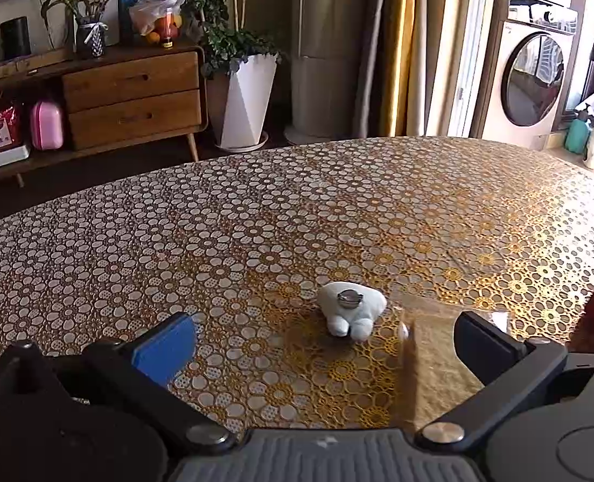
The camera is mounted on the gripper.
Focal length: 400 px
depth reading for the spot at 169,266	0.36 m.
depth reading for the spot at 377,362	0.28 m.
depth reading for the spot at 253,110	1.53 m.
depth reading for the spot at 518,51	1.38 m.
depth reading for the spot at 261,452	0.06 m.
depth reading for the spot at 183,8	1.29 m.
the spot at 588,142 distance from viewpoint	1.81 m.
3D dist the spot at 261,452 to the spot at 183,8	1.58 m.
